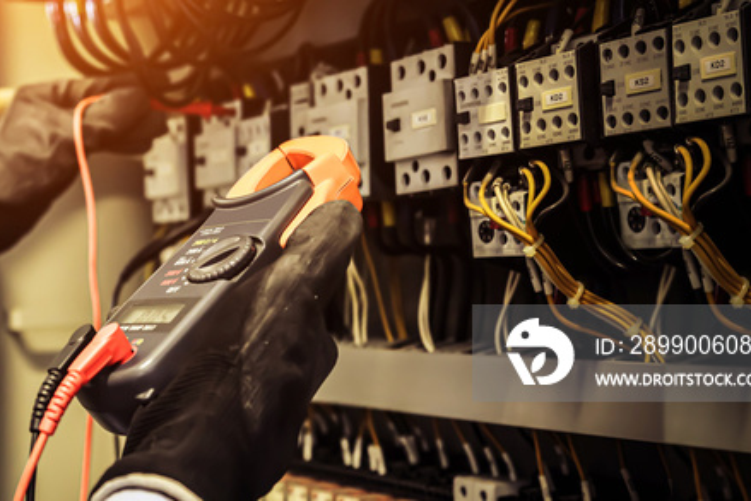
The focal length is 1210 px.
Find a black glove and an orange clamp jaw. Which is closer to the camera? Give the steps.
Black glove: at (36, 161), depth ~ 90.0 cm
Orange clamp jaw: at (317, 168), depth ~ 63.1 cm
Comparison: 63.1 < 90.0
Closer to the camera: orange clamp jaw
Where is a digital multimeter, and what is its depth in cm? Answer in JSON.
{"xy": [218, 269], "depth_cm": 58.2}
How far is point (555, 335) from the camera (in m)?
0.76
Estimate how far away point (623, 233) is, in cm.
73.1
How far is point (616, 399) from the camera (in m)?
0.70
